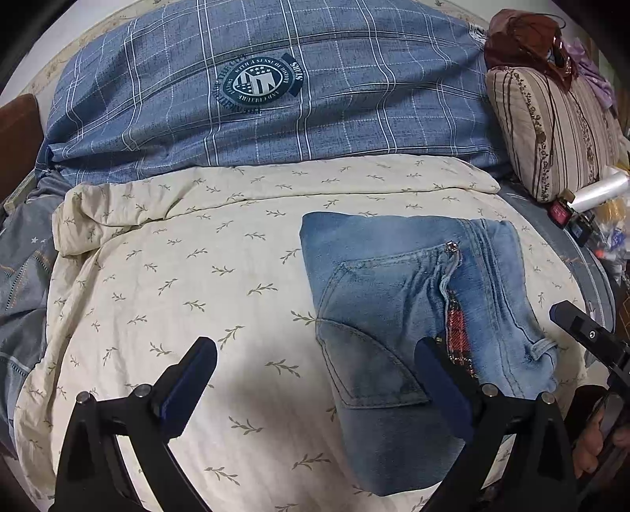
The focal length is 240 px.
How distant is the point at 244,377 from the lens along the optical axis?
0.172m

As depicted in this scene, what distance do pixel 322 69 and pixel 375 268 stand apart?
392 mm

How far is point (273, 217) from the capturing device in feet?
0.972

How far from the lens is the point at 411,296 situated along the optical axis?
0.506 feet

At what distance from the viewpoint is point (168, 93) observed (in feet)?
0.955

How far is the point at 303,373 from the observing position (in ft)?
0.577

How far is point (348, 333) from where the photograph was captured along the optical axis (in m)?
0.150

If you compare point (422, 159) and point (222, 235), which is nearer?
point (222, 235)

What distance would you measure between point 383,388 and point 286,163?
0.375m

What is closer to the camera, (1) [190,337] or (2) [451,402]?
(2) [451,402]

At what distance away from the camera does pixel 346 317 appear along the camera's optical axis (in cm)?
15.5

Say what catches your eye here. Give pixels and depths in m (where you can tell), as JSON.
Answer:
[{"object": "striped pillow", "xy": [551, 130]}, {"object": "cream leaf-print quilt", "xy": [177, 284], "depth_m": 0.231}, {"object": "folded jeans", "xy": [406, 299], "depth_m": 0.153}]

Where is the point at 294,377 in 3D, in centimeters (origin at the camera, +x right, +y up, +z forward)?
(-1.5, -8.2, 17.3)

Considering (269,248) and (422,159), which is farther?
(422,159)

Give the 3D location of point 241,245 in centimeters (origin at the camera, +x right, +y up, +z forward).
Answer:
(-8.2, 2.9, 26.4)

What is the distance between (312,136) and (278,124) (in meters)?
0.065

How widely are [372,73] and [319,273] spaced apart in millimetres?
403

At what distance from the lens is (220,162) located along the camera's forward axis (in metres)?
0.362
